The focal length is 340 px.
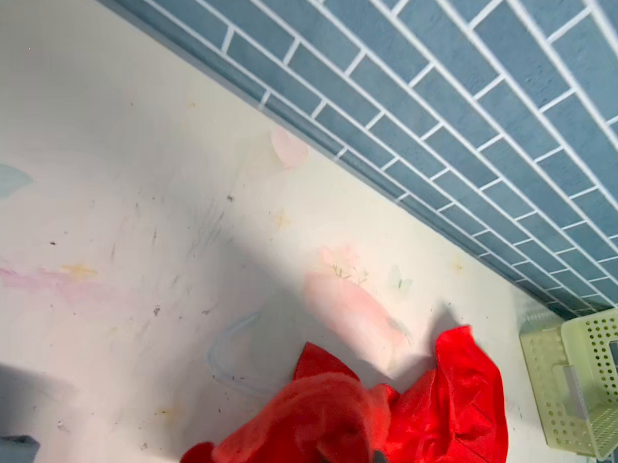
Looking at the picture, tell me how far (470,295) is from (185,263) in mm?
454

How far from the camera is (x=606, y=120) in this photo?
32.5 cm

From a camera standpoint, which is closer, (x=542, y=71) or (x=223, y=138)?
(x=542, y=71)

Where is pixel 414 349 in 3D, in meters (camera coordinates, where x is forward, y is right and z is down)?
(0.453, 0.150, 0.157)

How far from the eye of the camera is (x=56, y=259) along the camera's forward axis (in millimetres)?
303

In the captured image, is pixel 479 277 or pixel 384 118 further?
pixel 479 277

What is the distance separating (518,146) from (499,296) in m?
0.315

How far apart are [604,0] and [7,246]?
493 mm

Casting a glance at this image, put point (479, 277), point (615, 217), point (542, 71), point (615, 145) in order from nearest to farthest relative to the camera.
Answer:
point (542, 71)
point (615, 145)
point (615, 217)
point (479, 277)

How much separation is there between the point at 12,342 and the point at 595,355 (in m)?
0.958

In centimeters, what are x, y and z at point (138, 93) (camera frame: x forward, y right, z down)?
(37.9, -16.9, -13.0)

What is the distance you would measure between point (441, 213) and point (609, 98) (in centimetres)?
26.4

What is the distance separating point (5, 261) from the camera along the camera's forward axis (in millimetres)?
289

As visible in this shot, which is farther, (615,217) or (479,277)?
(479,277)

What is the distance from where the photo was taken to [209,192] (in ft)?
1.247

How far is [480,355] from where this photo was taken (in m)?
0.486

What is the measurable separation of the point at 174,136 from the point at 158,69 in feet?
0.241

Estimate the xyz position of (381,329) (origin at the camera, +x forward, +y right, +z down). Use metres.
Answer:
(0.435, 0.098, 0.123)

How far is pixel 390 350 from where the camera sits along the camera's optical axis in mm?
432

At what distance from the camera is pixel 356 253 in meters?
0.451

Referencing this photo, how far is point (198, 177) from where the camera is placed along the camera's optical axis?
14.94 inches

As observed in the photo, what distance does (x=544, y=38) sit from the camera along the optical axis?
28.0cm

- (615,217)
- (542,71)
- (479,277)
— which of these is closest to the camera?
(542,71)
